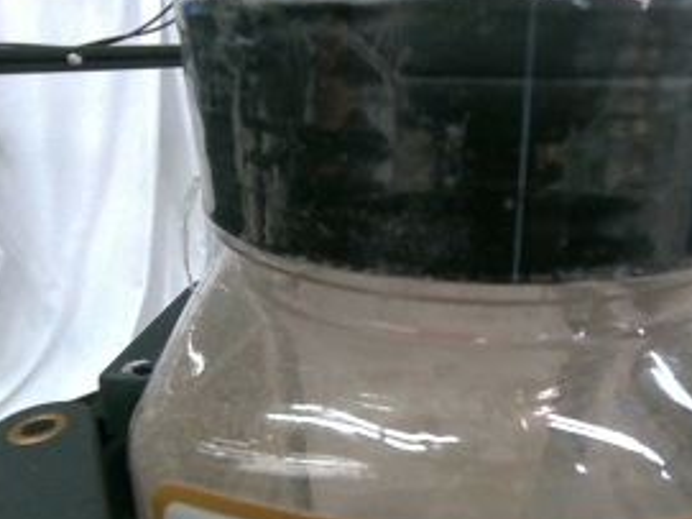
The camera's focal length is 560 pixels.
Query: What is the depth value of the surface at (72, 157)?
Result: Its depth is about 167.0 centimeters.
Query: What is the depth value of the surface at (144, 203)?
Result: Its depth is about 177.6 centimeters.
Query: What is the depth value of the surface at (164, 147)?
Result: Its depth is about 175.4 centimeters.
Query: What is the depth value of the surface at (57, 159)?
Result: Its depth is about 164.7 centimeters.
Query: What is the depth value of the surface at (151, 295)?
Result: Its depth is about 183.5 centimeters.
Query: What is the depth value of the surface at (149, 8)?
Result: Its depth is about 170.7 centimeters.
